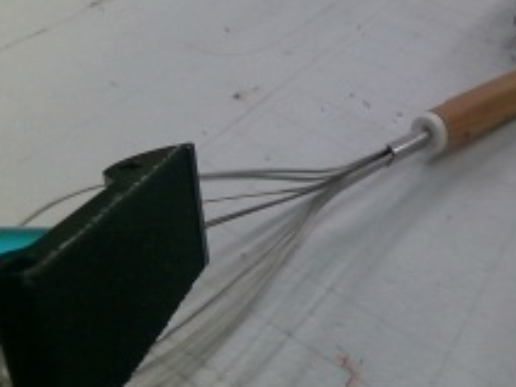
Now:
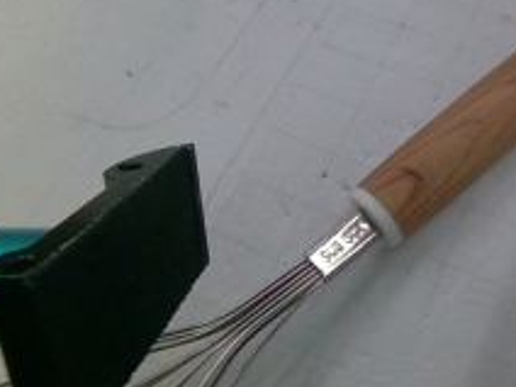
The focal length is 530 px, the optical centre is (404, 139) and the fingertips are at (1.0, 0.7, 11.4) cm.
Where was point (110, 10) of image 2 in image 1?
out of view
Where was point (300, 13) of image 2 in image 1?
[349, 19]
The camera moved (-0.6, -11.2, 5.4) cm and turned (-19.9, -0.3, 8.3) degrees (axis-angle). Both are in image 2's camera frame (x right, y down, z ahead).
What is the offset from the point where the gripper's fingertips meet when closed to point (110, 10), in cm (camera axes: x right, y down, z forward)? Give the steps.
Same point in image 1: out of view, so can't triangulate
Depth by eye ≈ 20.7 cm
Right of the camera = (x - centre x) · depth / focal length = (110 - 404) · 20.7 / 530 = -11.5 cm
Down from the camera = (y - centre y) · depth / focal length = (10 - 139) · 20.7 / 530 = -5.0 cm
Offset = (right, down, depth) - fingertips = (-11.5, -5.0, 20.7) - (1.0, 0.7, 11.4) = (-12.5, -5.7, 9.3) cm
If I closed now, would that point be between the fingertips? no
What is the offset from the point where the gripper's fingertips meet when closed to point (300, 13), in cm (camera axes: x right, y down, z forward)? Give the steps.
Same point in image 1: (349, 19)
Lens distortion: small
Without the rotation = (349, 19) rotated by (19.9, 0.3, -8.3) degrees = (309, -188)
Parallax in y = -188 - 13 = -201 px
Pixels from centre = -188 - 139 = -327 px
Depth = (focal length · move down - pixels from centre · move ahead) / parallax = (530 · (-11.2) - (-327) · 5.4) / (-201) = (-5936 - (-1765.8)) / (-201) = -4170.2 / (-201) = 20.7 cm
Right of the camera = (x - centre x) · depth / focal length = (300 - 404) · 20.7 / 530 = -4.1 cm
Down from the camera = (y - centre y) · depth / focal length = (13 - 139) · 20.7 / 530 = -4.9 cm
Offset = (right, down, depth) - fingertips = (-4.1, -4.9, 20.7) - (1.0, 0.7, 11.4) = (-5.1, -5.6, 9.3) cm
If I closed now, would that point be between the fingertips? no
